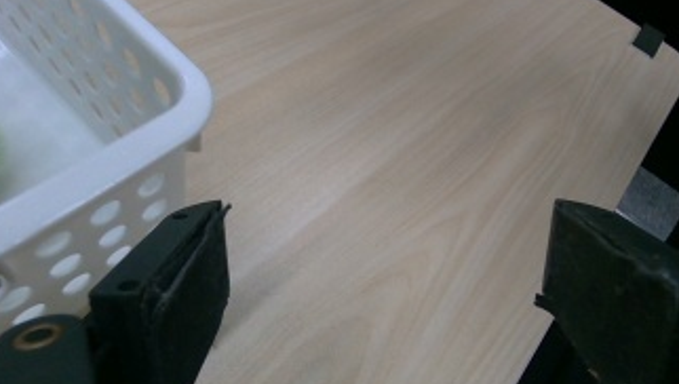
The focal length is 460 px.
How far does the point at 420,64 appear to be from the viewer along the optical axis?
0.955 ft

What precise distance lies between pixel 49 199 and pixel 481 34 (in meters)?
0.303

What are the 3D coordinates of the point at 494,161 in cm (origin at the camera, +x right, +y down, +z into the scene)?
(8.8, -1.7, 25.7)

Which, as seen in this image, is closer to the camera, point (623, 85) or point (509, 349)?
point (509, 349)

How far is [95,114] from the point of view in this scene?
0.188m

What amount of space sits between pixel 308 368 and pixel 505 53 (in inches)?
10.02

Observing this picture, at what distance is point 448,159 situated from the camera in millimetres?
249

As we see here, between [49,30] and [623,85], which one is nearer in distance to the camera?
[49,30]

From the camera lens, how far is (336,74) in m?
0.266

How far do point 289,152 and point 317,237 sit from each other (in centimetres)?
4.8

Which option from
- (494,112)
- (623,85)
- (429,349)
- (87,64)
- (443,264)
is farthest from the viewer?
(623,85)

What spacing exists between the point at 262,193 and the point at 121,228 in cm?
7.5

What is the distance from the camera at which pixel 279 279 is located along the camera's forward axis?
7.41 inches

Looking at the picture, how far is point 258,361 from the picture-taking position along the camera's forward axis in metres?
0.168

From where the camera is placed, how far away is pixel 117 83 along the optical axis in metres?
0.157

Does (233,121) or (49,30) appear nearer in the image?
(49,30)

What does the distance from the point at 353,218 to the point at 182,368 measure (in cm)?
14.7

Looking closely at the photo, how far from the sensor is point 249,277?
18.6 centimetres

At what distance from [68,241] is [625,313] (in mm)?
130

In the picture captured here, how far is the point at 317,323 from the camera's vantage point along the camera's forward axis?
181mm

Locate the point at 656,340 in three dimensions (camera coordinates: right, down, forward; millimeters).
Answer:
(44, 21, 62)

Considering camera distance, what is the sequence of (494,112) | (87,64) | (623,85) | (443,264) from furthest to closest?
(623,85), (494,112), (443,264), (87,64)

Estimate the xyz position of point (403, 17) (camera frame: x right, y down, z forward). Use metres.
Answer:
(0.045, -0.120, 0.316)
